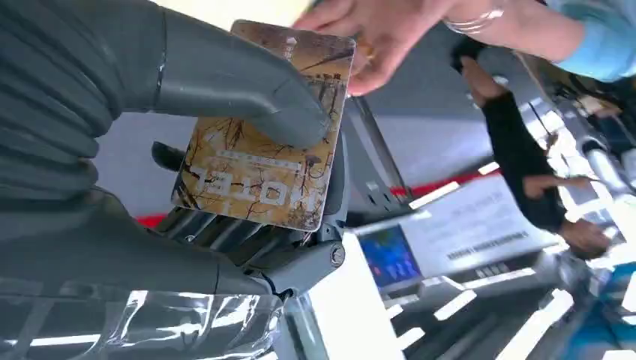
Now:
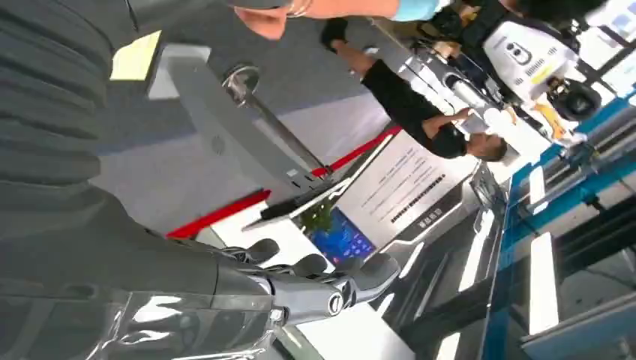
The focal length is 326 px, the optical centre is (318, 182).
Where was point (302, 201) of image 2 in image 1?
[372, 219]
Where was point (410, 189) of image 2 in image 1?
[481, 233]
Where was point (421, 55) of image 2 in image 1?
[562, 107]
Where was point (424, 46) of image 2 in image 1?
[569, 96]
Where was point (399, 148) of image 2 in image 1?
[486, 189]
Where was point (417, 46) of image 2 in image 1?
[560, 94]
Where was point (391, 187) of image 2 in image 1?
[462, 224]
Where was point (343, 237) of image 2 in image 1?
[393, 253]
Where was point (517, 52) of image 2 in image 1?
out of view
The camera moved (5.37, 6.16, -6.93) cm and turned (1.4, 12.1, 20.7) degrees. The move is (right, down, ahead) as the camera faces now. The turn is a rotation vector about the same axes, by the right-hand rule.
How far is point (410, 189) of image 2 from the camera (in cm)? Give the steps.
Same point in image 1: (481, 233)
Lens distortion: small
With the camera's turn undone = (481, 233) rotated by (-1.4, -12.1, -20.7) degrees = (412, 192)
Disparity in y = 192 - 189 = 3 px, too small to triangulate
Depth by eye ≈ 720.7 cm
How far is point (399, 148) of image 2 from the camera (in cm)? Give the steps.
Same point in image 1: (486, 189)
Lens distortion: small
With the camera's turn undone = (486, 189) rotated by (-1.4, -12.1, -20.7) degrees = (401, 153)
Disparity in y = 153 - 148 = 5 px, too small to triangulate
Depth by eye ≈ 698.9 cm
